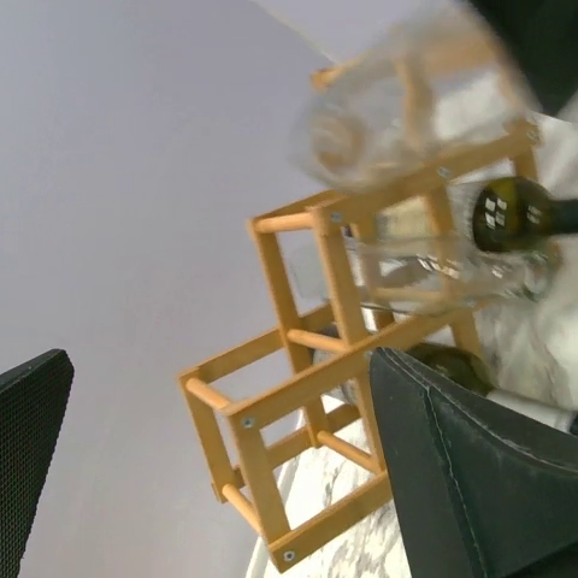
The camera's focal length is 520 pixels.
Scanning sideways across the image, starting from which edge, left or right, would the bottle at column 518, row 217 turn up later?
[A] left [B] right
[A] left
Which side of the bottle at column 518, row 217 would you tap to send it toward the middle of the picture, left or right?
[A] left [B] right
[B] right
